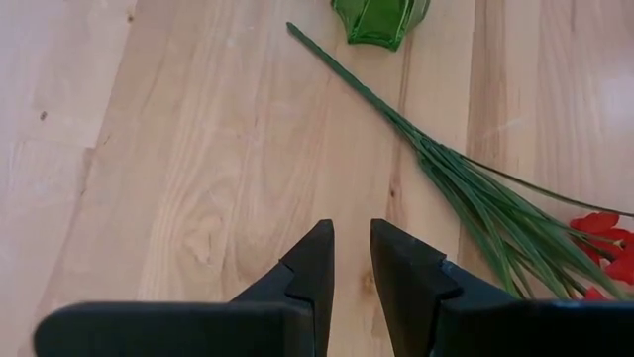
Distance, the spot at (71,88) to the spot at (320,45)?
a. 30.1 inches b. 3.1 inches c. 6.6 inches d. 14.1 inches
c
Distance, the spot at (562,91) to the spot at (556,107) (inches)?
0.5 inches
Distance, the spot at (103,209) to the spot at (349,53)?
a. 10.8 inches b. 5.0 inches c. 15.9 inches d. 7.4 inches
d
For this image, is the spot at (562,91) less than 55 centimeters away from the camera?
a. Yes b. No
a
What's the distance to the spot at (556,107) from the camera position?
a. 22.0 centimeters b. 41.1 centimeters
a
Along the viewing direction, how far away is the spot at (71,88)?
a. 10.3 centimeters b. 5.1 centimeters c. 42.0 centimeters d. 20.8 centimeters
d
